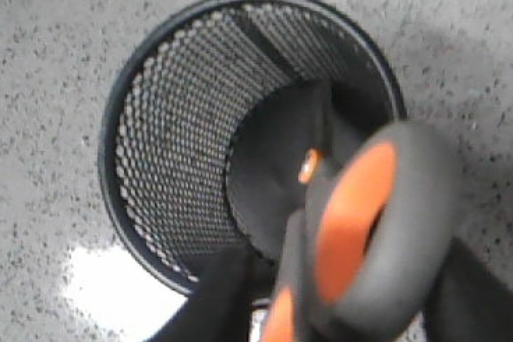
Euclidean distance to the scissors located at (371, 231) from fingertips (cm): 2.2
